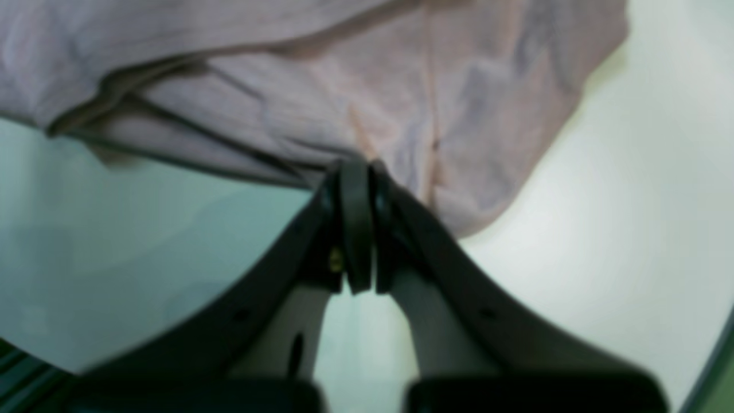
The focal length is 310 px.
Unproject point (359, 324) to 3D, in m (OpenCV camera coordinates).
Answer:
(-0.004, 0.057, 0.151)

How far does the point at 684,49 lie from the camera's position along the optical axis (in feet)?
0.388

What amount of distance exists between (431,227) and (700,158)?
5.02 inches

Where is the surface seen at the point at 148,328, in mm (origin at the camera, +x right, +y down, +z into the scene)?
(-110, 61, 157)

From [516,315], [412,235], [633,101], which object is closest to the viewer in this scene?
[516,315]

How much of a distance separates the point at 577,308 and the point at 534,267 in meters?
0.028

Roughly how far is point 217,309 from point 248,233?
91mm

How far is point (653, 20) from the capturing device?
0.391 ft

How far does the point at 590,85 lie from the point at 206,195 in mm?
170

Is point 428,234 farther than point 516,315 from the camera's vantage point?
Yes

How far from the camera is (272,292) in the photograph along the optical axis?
6.4 centimetres

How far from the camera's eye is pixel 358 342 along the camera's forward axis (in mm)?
153

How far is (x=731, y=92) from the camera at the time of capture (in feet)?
0.394

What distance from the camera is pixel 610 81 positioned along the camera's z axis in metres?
0.123

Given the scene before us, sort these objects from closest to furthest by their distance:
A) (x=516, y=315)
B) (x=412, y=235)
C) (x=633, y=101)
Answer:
(x=516, y=315), (x=412, y=235), (x=633, y=101)

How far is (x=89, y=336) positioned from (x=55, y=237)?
0.054 meters

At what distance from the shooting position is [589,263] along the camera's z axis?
13.7 centimetres

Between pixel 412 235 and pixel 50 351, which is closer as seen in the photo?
pixel 412 235

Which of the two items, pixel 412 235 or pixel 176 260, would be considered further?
pixel 176 260

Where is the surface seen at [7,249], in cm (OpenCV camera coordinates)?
(-18.0, 2.1, 15.3)

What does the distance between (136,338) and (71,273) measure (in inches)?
1.78

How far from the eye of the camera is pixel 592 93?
4.92 inches

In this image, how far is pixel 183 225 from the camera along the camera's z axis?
0.148 meters
